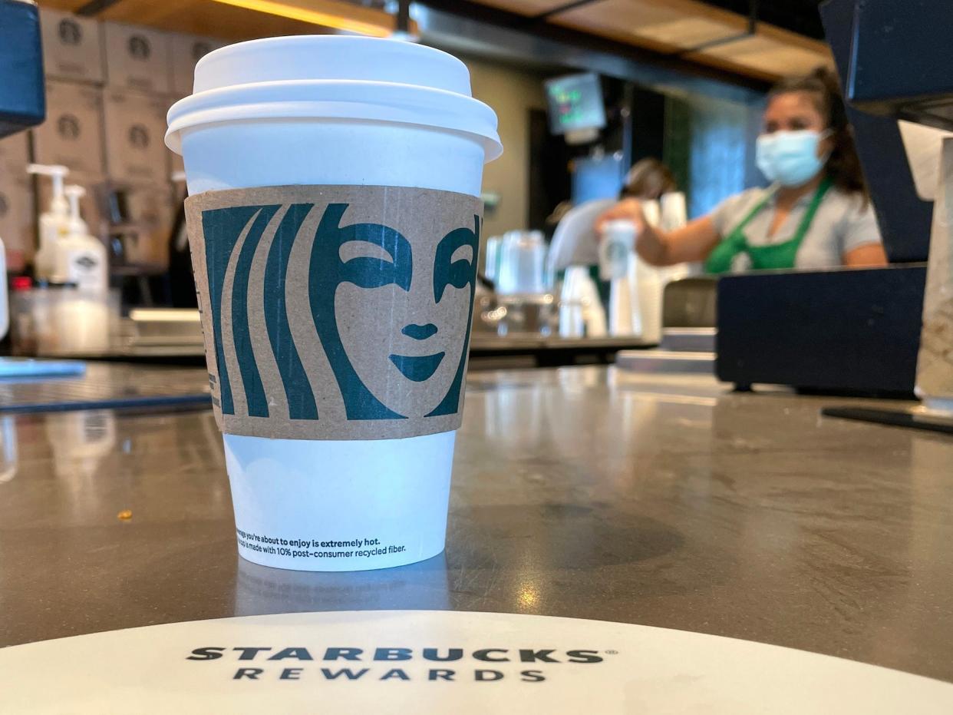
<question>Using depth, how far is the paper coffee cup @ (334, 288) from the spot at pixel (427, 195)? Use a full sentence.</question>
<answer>In the real scene, the paper coffee cup @ (334, 288) and the spot at pixel (427, 195) are separated by 3.7 centimeters, point to point.</answer>
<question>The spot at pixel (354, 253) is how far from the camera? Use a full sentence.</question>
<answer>Seen from the camera, the spot at pixel (354, 253) lies at a depth of 32.5 centimeters.</answer>
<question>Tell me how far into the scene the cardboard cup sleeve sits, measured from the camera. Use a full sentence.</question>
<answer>From where the picture was taken, the cardboard cup sleeve is about 32.6 centimeters away.</answer>
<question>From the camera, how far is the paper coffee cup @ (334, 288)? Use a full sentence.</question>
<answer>The paper coffee cup @ (334, 288) is at a depth of 32.5 centimeters.</answer>
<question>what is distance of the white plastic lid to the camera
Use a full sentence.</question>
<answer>The z-distance from the camera to the white plastic lid is 32.2 centimeters.</answer>
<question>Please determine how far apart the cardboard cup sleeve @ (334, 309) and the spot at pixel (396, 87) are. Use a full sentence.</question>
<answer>The spot at pixel (396, 87) lies at a distance from the cardboard cup sleeve @ (334, 309) of about 6.3 centimeters.</answer>
